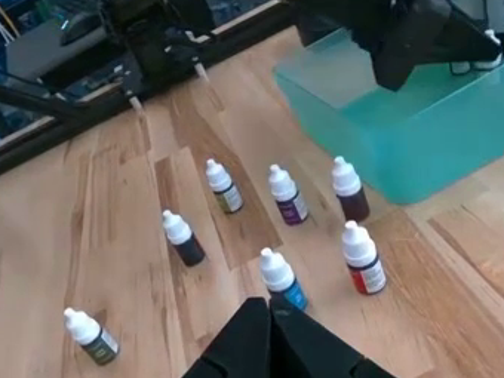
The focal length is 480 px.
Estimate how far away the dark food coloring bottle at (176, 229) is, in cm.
37.0
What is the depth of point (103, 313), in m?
0.38
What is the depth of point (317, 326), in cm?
8.7
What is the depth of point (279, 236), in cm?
36.0
